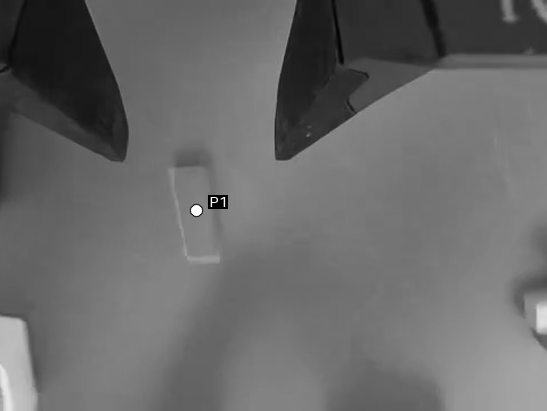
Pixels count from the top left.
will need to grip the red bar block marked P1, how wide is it 2.8 centimeters
